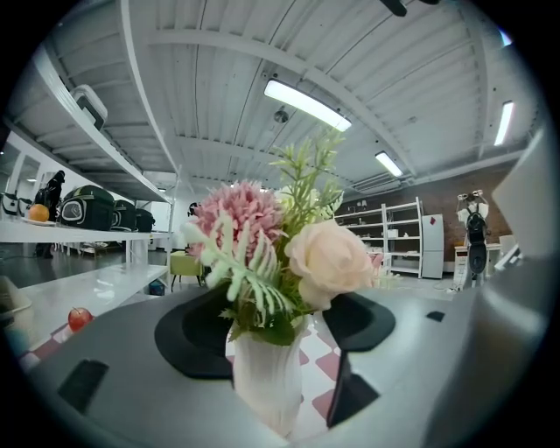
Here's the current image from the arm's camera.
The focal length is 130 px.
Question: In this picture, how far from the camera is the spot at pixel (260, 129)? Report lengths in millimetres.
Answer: 2061

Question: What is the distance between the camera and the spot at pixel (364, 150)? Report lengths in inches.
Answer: 92.2

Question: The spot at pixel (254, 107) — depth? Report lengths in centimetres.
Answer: 159.0

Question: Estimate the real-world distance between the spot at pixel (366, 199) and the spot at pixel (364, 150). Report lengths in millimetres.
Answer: 2174

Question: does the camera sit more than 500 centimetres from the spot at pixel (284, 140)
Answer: No.

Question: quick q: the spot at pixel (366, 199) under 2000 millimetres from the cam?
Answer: No.

